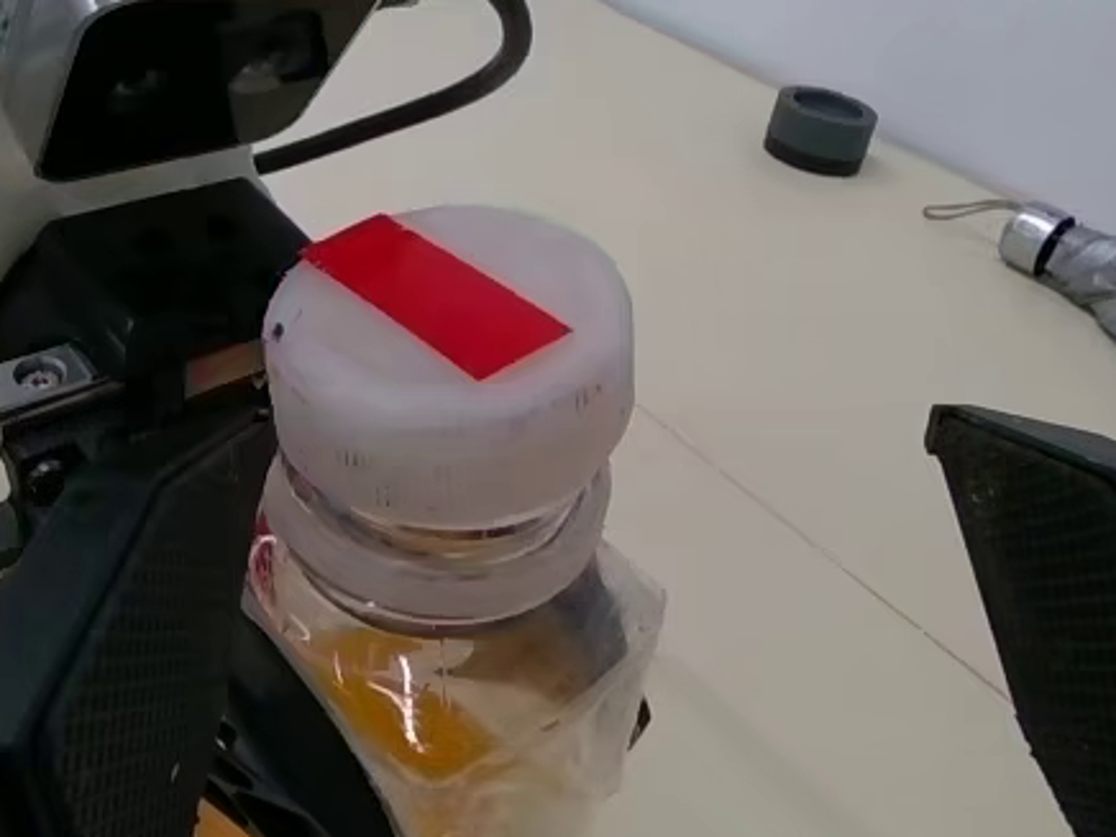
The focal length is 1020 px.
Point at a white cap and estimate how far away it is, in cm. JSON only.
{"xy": [415, 444], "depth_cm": 9.9}
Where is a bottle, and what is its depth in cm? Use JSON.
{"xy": [438, 579], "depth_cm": 11.3}
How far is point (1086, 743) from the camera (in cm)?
7.7
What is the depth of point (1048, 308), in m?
0.536
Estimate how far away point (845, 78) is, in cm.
72.5
